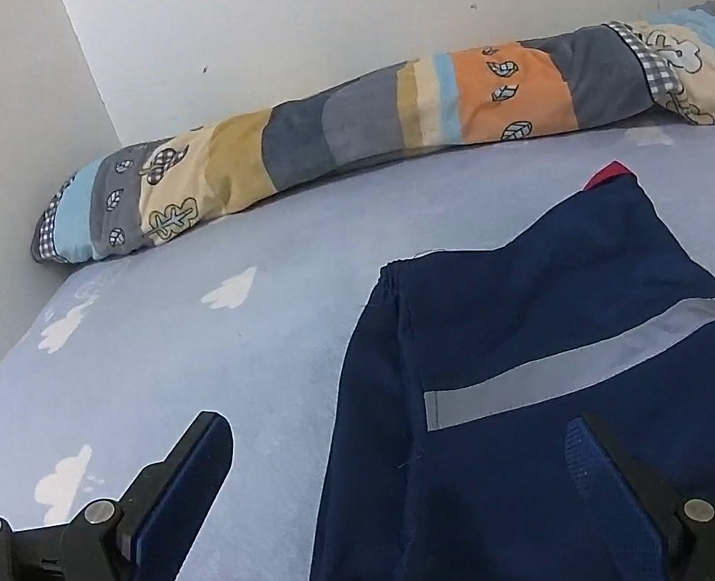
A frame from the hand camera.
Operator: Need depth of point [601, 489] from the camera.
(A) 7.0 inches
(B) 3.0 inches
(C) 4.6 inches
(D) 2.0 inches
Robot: B
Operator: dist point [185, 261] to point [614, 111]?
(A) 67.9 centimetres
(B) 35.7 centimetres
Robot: A
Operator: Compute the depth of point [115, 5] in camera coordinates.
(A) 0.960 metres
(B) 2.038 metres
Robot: A
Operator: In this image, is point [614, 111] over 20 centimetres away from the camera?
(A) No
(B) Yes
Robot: B
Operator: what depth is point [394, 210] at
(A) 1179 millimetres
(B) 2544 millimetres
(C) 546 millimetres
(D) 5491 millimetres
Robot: C
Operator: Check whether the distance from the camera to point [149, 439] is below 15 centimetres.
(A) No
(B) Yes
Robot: A
